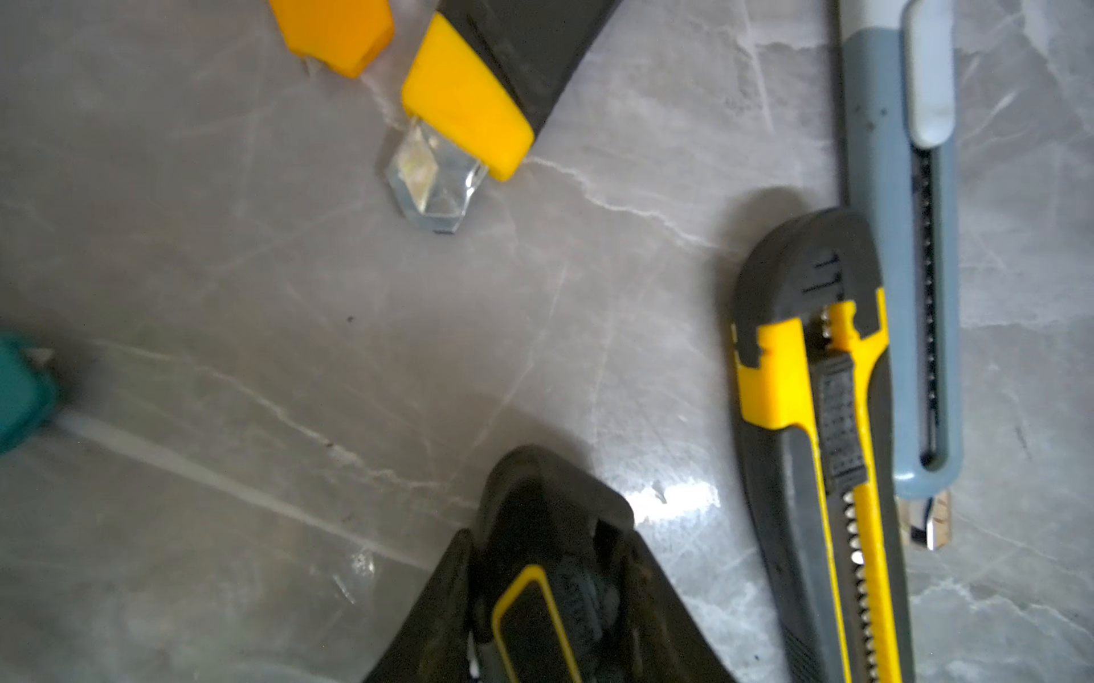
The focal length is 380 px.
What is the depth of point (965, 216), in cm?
11.8
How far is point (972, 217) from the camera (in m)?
0.118
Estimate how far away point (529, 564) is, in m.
0.074
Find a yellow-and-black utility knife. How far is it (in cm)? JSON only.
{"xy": [811, 330], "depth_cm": 9.5}
